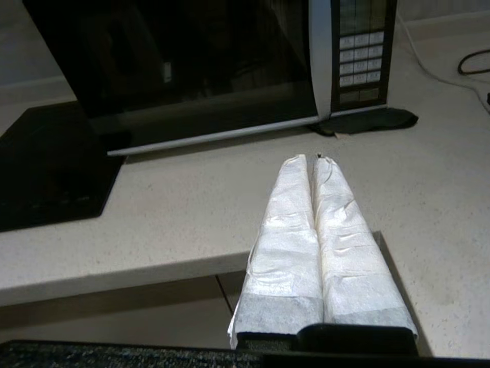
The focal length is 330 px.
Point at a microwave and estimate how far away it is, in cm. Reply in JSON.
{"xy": [191, 72], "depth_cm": 48.4}
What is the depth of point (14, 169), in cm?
65.0
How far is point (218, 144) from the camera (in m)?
0.591
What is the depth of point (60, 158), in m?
0.647
